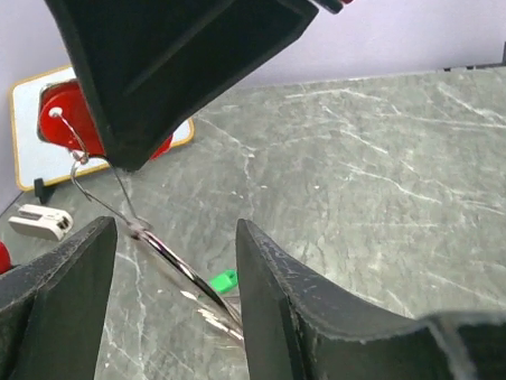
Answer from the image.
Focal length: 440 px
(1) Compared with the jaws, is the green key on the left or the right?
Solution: right
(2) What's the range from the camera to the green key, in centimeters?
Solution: 46.2
